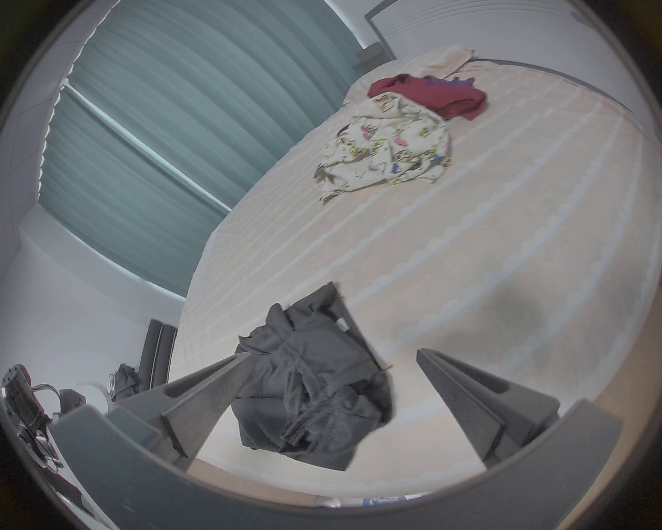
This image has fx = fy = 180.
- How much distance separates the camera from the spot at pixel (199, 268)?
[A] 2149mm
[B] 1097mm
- [B]
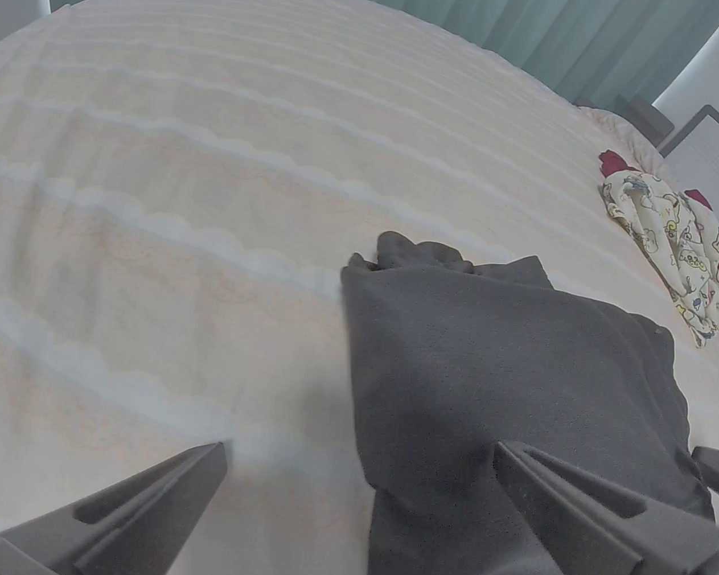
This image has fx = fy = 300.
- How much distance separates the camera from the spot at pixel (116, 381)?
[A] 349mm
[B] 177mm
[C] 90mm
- [C]
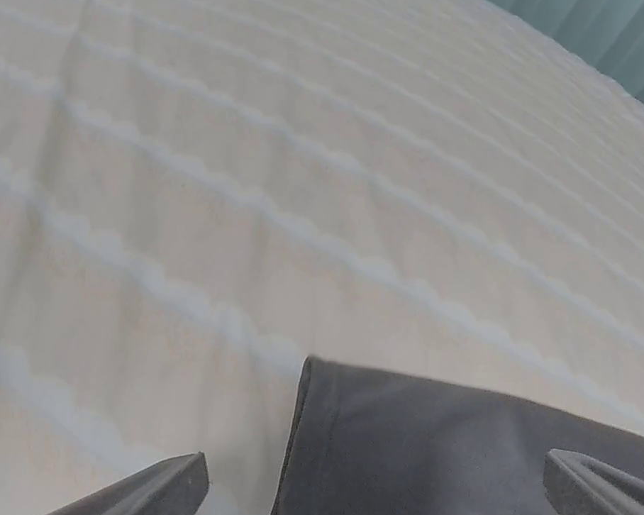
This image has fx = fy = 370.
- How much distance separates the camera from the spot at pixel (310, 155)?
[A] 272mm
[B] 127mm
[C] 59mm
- [A]
